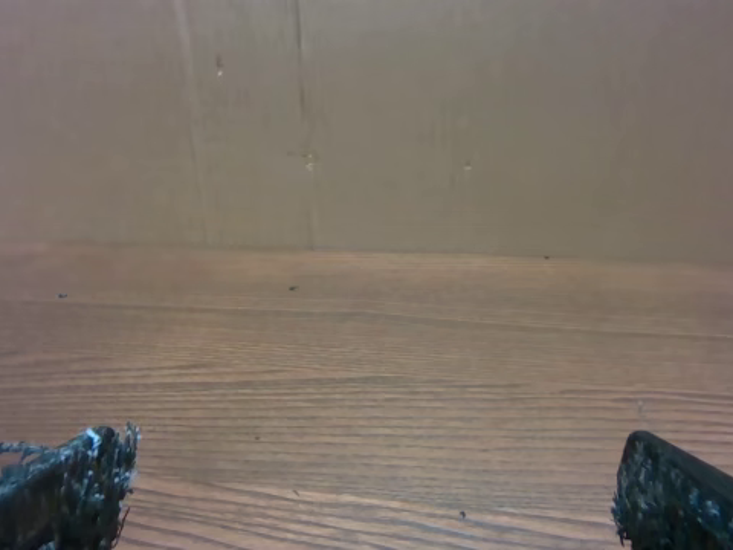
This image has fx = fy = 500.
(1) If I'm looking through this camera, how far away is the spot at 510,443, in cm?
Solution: 33.3
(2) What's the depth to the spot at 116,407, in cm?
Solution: 39.2
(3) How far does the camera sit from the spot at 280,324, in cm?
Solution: 48.8
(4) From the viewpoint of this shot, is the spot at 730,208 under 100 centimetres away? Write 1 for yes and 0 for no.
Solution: 1
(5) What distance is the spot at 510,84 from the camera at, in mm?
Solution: 539
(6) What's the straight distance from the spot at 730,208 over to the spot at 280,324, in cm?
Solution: 52.5
